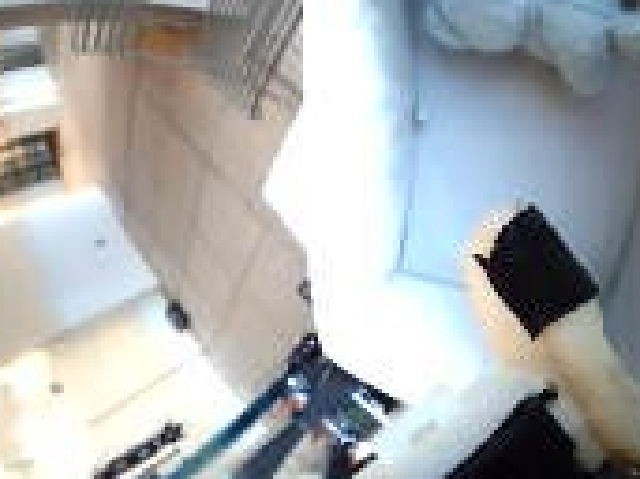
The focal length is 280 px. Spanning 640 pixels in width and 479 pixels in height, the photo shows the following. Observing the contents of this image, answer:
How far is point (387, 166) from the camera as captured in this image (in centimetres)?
21.9

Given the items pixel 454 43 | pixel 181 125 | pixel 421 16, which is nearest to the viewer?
pixel 454 43

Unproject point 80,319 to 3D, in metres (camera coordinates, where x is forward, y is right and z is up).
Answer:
(2.362, -2.534, -0.883)

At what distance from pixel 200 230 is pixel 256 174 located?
861 mm

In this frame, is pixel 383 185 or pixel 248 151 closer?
pixel 383 185

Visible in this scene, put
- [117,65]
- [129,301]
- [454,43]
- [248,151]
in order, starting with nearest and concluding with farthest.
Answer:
[454,43], [248,151], [117,65], [129,301]

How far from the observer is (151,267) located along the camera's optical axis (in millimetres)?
3083

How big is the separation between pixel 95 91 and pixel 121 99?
1.03 meters

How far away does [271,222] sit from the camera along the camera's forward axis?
1.62 meters

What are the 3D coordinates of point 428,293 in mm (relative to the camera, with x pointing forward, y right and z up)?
(271, 107, -54)

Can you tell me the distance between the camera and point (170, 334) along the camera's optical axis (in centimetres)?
290.3

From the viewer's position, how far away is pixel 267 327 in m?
2.02

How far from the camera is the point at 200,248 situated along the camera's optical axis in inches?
87.27

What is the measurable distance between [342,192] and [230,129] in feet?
5.26

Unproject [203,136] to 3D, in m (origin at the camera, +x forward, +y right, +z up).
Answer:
(1.723, -0.762, 0.682)

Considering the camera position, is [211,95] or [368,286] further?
[211,95]

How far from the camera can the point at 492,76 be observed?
0.658 feet

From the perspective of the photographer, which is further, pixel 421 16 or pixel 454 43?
pixel 421 16

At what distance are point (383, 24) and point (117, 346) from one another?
137.83 inches

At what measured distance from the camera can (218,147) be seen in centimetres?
167.5

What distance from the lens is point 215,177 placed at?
178.9 cm

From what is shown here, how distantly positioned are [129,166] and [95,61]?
160.5 cm

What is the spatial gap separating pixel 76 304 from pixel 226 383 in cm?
189.9
